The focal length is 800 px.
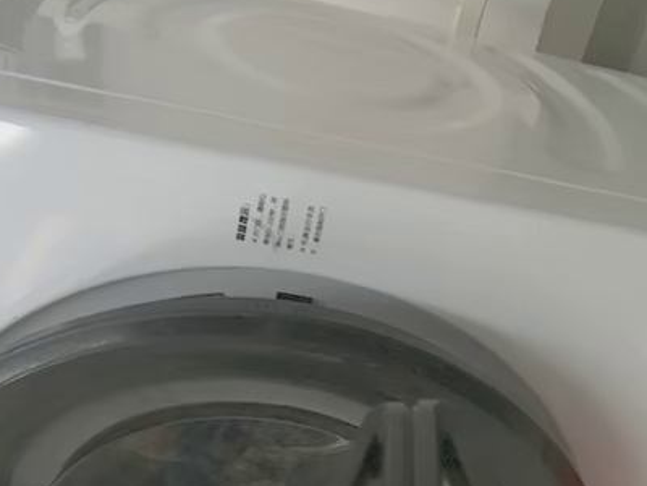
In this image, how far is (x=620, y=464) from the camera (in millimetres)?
474

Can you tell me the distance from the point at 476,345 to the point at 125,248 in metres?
0.194

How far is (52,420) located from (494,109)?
345mm

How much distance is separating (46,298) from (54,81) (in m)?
0.114

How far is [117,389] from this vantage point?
0.425 metres

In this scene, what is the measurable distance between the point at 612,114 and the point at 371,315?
29.8 centimetres

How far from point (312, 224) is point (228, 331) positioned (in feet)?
0.223

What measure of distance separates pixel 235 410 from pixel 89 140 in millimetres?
164

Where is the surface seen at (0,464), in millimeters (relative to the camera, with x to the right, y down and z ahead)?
(-182, 126, 455)

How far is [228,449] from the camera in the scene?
49.6 centimetres

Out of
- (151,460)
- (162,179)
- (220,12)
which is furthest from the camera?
(220,12)

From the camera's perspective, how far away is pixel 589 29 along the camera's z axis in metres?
1.004

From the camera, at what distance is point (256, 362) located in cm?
40.6

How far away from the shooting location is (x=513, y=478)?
427 millimetres

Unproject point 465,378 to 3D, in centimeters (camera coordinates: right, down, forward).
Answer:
(7.4, 7.1, 40.6)

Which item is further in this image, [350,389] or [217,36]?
[217,36]

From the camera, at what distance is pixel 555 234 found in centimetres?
40.4

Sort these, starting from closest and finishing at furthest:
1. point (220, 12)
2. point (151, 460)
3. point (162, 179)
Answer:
point (162, 179), point (151, 460), point (220, 12)

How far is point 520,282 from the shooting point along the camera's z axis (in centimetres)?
41.7

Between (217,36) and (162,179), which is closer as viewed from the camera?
(162,179)

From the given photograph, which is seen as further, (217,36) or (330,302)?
(217,36)

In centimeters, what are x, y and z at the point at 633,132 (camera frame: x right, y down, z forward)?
(22.6, -8.1, 57.0)

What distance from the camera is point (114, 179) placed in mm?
402
